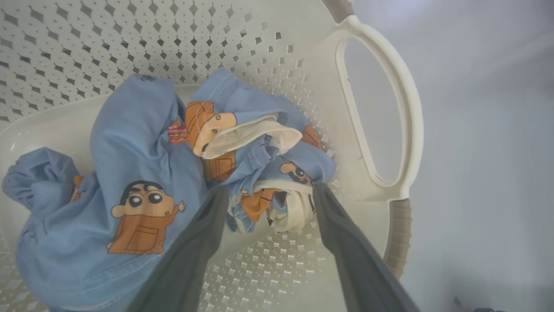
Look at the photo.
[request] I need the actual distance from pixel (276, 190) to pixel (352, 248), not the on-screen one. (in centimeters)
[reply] 10.4 cm
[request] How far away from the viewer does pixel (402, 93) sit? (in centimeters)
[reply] 12.1 cm
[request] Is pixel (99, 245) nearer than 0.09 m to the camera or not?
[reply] Nope
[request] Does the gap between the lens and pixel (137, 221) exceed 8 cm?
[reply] Yep
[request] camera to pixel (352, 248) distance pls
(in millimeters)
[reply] 70 mm
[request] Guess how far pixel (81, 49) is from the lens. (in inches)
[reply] 5.4 in
